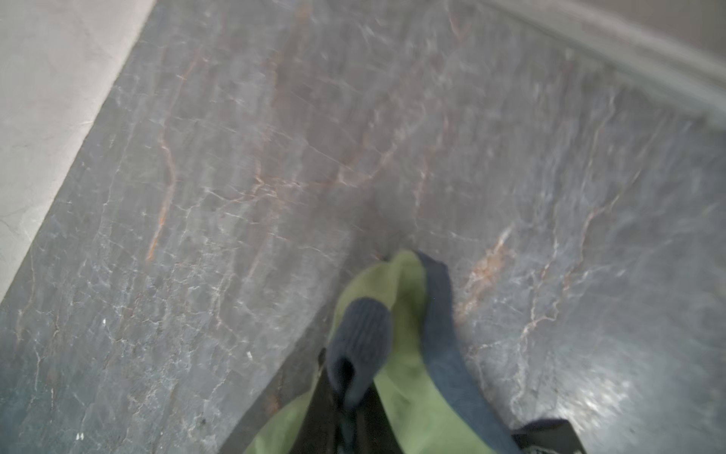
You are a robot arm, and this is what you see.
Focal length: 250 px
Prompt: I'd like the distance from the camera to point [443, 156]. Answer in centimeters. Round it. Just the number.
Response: 15

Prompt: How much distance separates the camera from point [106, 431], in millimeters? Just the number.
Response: 236

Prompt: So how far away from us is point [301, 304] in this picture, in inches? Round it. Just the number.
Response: 7

